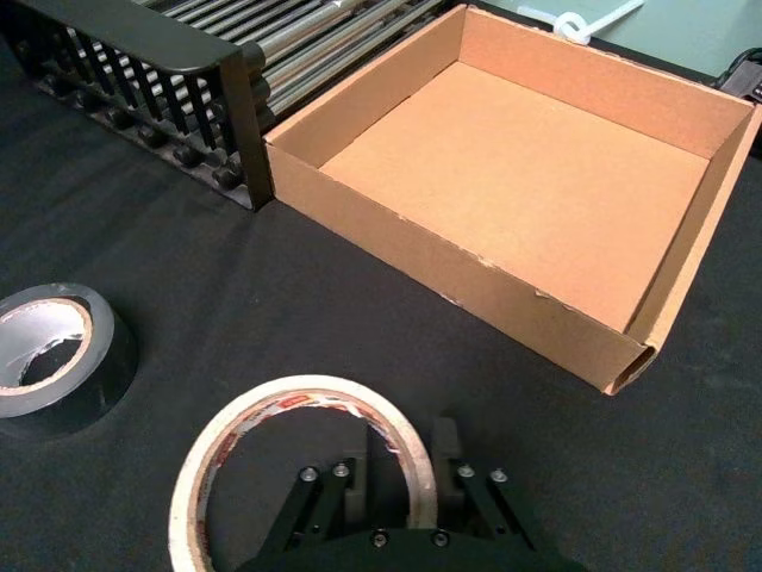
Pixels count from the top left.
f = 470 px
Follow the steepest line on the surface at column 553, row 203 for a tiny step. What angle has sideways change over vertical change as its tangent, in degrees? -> 90
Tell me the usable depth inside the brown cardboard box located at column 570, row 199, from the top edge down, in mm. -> 38
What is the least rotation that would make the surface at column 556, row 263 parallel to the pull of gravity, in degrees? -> 90
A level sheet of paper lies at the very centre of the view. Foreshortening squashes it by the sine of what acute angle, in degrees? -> 53
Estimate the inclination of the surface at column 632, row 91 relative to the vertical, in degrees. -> 3
